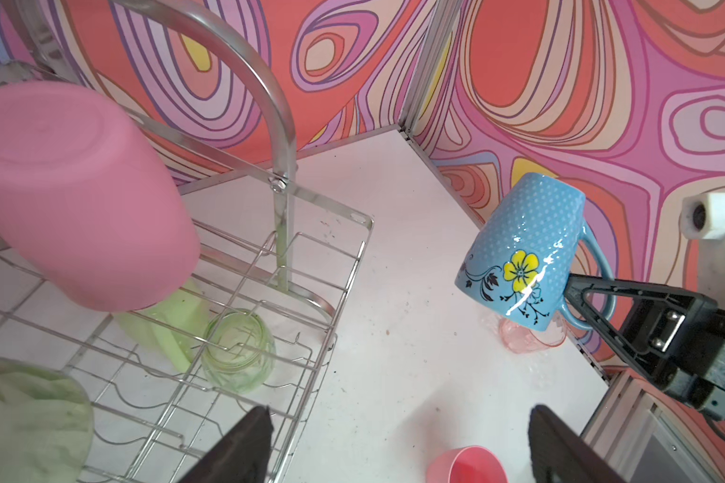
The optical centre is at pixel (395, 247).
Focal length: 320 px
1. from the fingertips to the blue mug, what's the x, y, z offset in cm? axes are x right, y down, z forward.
(8.6, -3.5, 14.0)
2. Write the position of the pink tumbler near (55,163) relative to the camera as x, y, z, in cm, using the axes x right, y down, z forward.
(-13.9, -3.1, 12.8)
